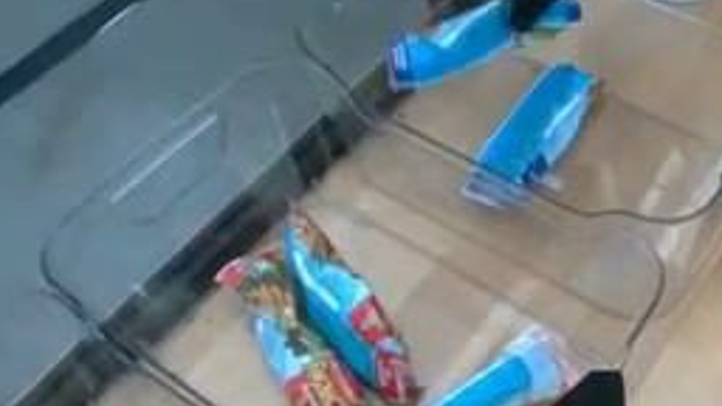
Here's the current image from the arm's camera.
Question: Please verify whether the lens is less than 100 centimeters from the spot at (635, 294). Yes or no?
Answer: yes

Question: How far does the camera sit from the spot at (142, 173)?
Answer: 48.6 centimeters

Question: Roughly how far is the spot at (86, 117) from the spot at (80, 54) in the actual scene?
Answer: 18.4 centimeters

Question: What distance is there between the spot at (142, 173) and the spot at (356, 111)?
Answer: 16.9 centimeters

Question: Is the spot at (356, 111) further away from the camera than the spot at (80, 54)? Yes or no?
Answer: no

